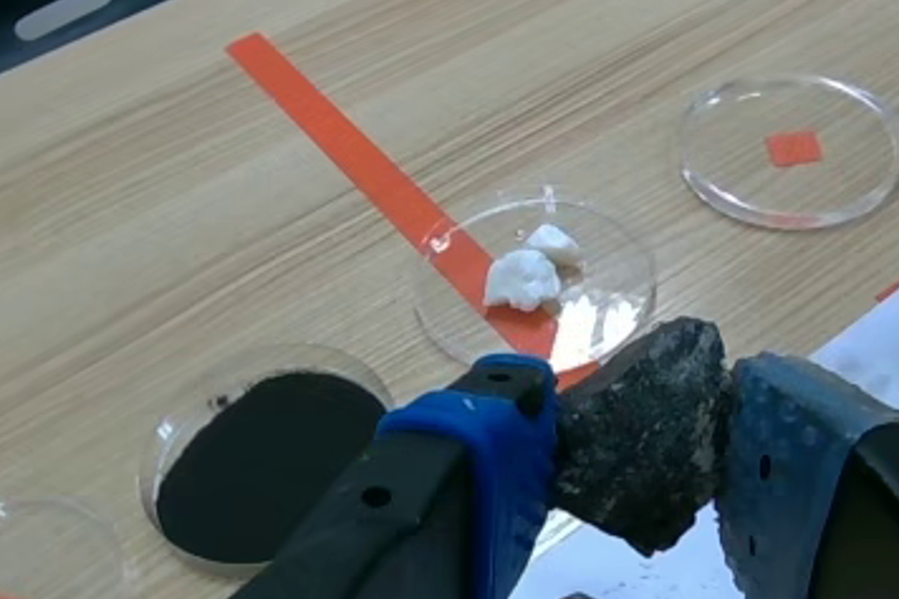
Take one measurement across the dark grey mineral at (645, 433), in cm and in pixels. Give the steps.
Physical size ≈ 2.5 cm
Edges: (560, 425), (723, 441)
Apparent size = √((723 − 560)² + (441 − 425)²) = 164 px
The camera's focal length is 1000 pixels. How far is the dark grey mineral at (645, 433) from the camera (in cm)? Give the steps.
Depth = focal length × physical size / apparent size = 1000 × 2.5 / 164 = 15.2 cm
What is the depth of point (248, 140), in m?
0.44
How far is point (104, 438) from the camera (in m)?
0.35
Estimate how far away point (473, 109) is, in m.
0.44
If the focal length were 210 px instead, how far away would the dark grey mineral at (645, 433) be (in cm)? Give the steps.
Depth = focal length × physical size / apparent size = 210 × 2.5 / 164 = 3.2 cm
